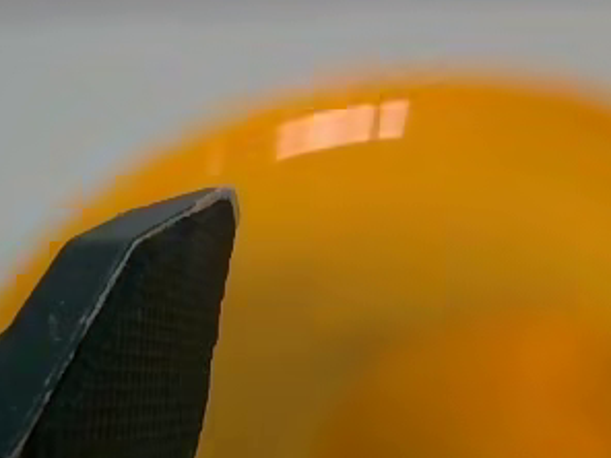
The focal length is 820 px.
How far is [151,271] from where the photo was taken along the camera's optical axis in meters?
0.082

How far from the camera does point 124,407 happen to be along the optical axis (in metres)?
0.075

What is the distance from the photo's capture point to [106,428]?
0.072m

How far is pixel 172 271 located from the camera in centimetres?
8.7

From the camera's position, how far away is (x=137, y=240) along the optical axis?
0.079 metres

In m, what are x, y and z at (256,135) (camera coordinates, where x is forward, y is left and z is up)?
(0.249, 0.014, 0.028)

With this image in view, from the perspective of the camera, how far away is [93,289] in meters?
0.074

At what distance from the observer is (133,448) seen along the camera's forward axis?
77mm

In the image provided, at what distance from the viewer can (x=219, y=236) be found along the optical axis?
0.101 meters

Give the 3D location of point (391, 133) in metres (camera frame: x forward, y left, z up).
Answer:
(0.247, -0.026, 0.029)

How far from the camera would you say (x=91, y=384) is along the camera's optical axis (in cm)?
7.0

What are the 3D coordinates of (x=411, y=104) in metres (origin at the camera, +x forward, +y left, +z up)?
(0.245, -0.032, 0.038)
